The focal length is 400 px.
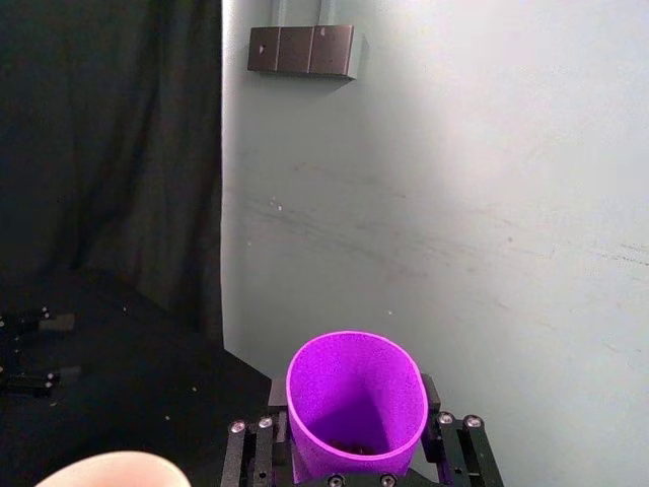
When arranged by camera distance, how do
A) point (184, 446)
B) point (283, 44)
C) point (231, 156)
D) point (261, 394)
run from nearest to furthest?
point (184, 446) < point (261, 394) < point (283, 44) < point (231, 156)

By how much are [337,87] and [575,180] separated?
462 mm

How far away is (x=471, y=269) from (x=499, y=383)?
207 millimetres

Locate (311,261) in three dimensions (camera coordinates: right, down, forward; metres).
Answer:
(-0.027, 0.039, 0.903)

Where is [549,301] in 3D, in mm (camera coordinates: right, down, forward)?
(360, 92, 634)

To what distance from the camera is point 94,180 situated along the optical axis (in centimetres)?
84.9

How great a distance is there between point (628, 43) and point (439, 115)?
0.265m

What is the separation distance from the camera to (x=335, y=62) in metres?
0.759

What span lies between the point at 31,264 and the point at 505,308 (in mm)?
924

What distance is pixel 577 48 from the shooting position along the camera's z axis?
22.18 inches

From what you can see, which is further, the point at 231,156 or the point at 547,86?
the point at 231,156

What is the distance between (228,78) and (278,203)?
303 millimetres

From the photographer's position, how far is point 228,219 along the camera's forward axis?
3.421ft

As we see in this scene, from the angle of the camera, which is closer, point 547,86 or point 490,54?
point 547,86

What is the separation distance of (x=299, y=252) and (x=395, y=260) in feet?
0.790

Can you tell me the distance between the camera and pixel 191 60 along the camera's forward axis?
0.879 m

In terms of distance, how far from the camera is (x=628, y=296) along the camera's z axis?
0.572 metres

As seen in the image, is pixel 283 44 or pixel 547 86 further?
pixel 283 44

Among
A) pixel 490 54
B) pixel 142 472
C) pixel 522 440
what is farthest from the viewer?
pixel 522 440

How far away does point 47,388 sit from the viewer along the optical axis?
393 mm

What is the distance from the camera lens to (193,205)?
0.960 meters

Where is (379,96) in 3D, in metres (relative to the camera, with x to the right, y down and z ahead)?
(0.105, -0.278, 0.751)

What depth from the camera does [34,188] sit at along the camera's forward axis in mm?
775
